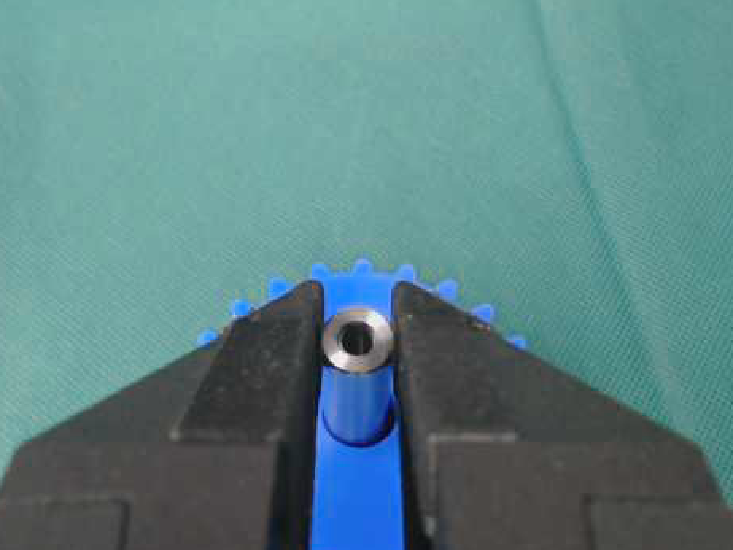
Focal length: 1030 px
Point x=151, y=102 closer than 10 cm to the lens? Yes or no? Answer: No.
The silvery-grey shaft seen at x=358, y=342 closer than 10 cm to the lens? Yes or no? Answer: No.
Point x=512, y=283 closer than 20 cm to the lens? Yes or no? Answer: No.
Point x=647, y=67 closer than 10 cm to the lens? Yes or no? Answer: No.
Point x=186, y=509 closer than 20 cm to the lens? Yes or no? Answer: Yes.
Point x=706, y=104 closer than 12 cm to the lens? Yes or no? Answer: No.
